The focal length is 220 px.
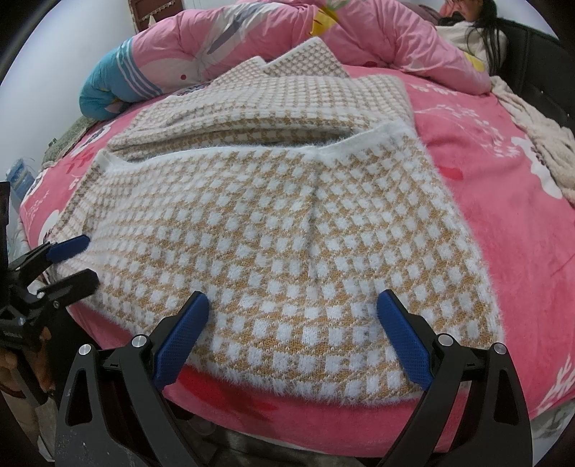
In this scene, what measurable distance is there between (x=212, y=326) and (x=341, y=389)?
0.072m

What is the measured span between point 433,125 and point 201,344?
0.320 meters

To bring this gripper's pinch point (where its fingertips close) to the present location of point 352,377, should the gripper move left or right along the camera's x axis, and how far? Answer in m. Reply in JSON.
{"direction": "right", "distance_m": 0.027}

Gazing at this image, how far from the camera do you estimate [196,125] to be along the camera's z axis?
180 mm

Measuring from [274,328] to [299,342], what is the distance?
14mm

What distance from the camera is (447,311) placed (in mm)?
87

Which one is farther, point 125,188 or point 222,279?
point 125,188

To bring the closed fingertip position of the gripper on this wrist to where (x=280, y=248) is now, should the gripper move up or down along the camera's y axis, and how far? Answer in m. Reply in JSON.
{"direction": "up", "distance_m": 0.029}

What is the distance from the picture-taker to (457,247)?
0.094 metres

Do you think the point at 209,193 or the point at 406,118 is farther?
the point at 406,118

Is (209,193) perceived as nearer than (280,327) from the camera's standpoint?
No

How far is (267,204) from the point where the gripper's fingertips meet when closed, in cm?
5.8

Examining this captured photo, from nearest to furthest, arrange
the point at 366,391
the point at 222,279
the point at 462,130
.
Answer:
the point at 366,391 < the point at 222,279 < the point at 462,130

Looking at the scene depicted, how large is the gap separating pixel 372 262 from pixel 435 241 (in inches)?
1.48

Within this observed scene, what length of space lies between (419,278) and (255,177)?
11.8cm

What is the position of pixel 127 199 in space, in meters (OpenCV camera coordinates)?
(-0.152, -0.034, 0.161)

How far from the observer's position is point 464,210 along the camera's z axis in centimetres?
14.0

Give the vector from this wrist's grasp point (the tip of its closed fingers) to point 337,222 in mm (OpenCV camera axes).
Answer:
(26, -44, 3)

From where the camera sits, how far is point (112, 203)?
0.171 metres

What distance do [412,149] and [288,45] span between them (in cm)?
59.2

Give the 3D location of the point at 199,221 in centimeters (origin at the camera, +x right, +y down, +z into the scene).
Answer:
(-5.7, -0.9, 12.8)

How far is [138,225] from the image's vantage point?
131mm

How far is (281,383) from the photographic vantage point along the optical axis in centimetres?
9.0

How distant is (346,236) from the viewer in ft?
0.414

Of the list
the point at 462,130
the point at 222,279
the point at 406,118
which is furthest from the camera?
the point at 462,130

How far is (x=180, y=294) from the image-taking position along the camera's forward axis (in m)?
0.108

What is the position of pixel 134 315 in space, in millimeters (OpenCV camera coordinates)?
(-94, 47, 101)
